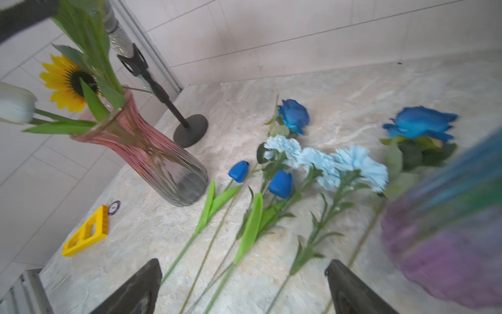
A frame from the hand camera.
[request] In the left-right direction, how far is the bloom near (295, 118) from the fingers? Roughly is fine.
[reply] Right: 9 cm.
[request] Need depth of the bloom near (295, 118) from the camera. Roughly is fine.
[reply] 34 cm.
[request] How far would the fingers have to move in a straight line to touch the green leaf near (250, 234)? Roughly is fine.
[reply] 18 cm.
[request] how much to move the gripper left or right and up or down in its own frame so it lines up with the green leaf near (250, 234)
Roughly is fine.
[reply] Right: 1 cm, down: 12 cm.
